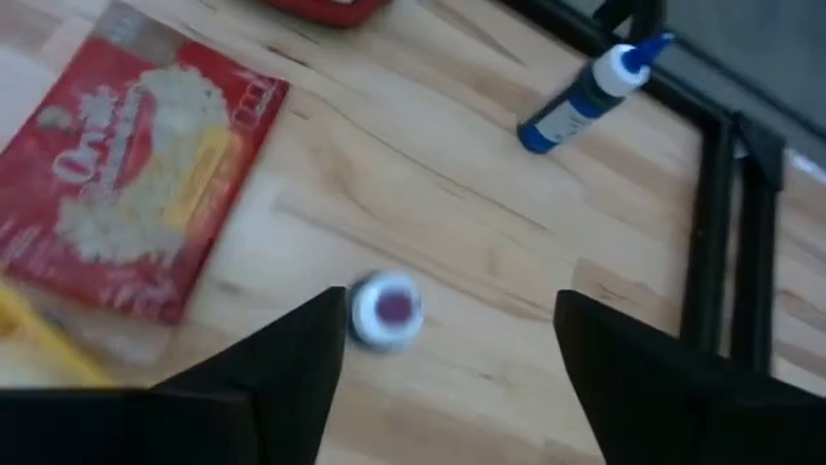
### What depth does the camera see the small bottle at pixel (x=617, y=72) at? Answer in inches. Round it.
10 inches

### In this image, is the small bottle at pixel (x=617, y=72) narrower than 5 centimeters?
Yes

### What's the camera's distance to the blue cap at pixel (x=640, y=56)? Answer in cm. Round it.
24 centimeters

